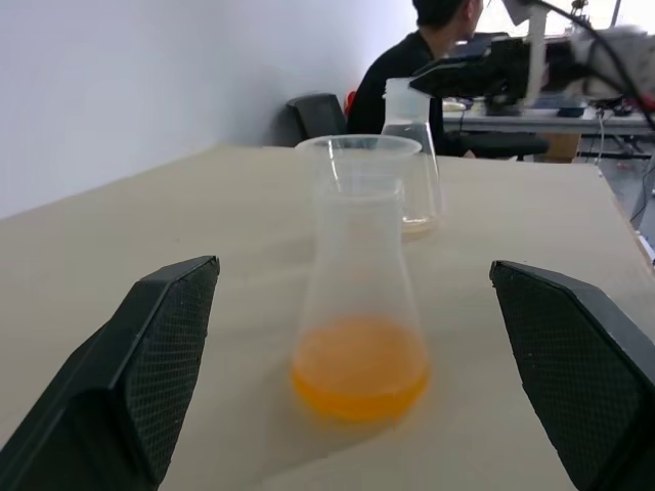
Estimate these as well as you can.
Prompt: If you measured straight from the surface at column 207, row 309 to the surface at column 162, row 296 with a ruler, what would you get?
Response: about 0.025 m

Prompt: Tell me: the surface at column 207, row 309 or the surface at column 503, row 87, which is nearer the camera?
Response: the surface at column 207, row 309

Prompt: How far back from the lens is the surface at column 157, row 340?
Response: about 0.066 m

